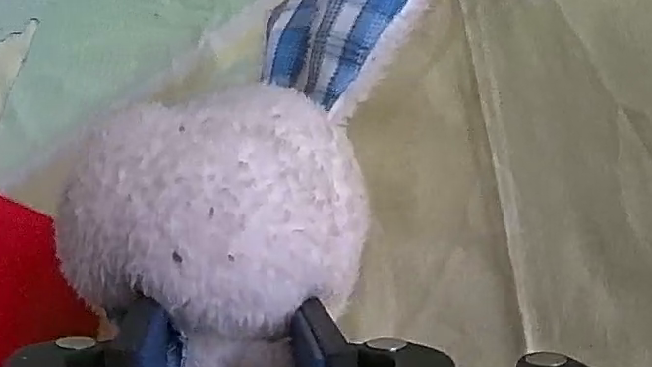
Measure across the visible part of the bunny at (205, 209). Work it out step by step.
True size ≈ 5.9 cm
Opposite edges: (70, 179), (363, 245)
Size in the image = √((363 − 70)² + (245 − 179)²) = 300 px
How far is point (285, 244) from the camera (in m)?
0.130
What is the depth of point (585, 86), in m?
0.167
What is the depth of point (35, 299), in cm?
29.0
